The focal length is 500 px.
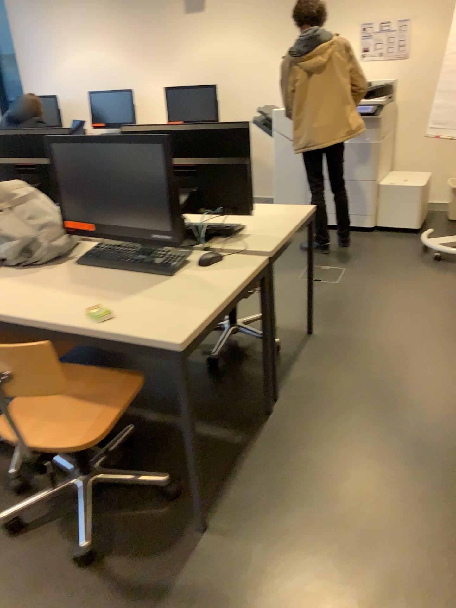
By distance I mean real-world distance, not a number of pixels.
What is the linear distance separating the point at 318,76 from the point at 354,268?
1.35 metres

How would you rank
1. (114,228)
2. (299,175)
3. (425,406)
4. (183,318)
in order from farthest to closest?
(299,175)
(425,406)
(114,228)
(183,318)

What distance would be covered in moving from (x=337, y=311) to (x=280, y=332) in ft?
1.42

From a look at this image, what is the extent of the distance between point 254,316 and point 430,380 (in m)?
1.10

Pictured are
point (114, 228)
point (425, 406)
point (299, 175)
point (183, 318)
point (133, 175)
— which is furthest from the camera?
point (299, 175)

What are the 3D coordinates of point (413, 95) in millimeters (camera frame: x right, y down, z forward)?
(1667, -1811, 4516)

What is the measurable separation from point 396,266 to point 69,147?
2.56 m

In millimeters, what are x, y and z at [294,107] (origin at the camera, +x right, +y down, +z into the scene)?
(479, -1352, 3582)

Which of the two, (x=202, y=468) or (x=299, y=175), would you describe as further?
(x=299, y=175)

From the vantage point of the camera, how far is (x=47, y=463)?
2000 mm

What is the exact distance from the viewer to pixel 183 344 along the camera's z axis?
4.61ft

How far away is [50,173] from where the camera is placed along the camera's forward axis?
2498 mm

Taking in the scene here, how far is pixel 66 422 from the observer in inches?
63.5

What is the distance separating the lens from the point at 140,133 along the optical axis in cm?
181

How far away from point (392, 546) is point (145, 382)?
4.39ft

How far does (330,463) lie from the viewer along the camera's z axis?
1.93 m

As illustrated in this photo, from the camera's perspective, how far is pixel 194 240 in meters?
2.14

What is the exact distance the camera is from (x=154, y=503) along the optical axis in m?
1.81

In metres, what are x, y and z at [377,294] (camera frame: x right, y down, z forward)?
(0.97, -0.02, 3.25)

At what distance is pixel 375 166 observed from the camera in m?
4.22

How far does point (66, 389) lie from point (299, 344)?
144 cm

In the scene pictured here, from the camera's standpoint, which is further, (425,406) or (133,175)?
(425,406)
